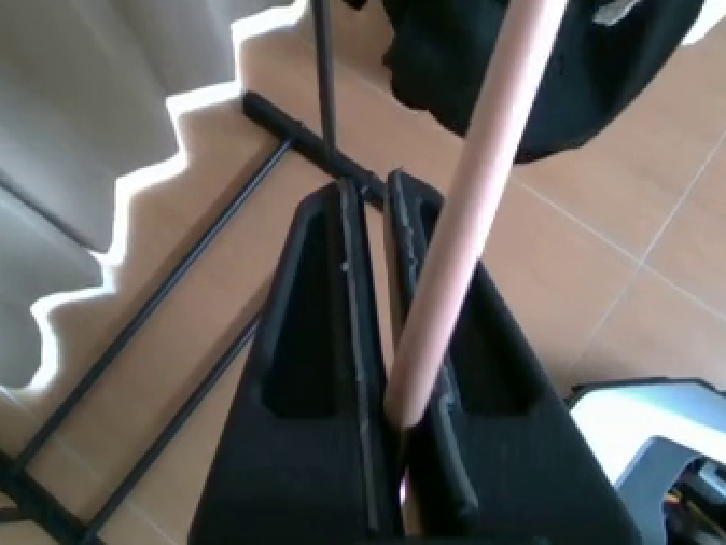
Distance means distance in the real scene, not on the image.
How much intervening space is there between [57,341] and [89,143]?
39.6cm

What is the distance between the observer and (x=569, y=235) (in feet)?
4.128

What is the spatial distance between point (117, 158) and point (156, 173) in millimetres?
150

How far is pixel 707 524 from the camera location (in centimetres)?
91.1

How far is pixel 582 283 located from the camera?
1235 millimetres

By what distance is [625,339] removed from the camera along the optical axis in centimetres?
120.5

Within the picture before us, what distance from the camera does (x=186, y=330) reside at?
1.291 meters

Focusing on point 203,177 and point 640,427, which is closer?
point 640,427

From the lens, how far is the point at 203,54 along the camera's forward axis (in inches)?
46.44

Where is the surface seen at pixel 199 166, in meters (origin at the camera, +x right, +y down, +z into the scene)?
(-0.322, -0.206, 1.353)

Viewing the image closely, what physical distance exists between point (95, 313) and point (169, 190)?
0.890ft

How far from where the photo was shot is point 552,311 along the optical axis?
1.226 metres

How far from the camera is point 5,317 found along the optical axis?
1.111 metres

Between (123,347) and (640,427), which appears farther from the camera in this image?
(123,347)

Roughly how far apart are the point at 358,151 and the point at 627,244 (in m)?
0.512

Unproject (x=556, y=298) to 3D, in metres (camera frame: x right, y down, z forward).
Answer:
(0.330, 0.044, 1.231)

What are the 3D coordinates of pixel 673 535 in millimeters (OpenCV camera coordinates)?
(381, 324, 905)

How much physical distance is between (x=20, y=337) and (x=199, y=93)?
1.767ft

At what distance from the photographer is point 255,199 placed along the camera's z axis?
133.7 cm

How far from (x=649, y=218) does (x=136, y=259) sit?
93.5cm

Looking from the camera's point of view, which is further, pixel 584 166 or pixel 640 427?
pixel 584 166
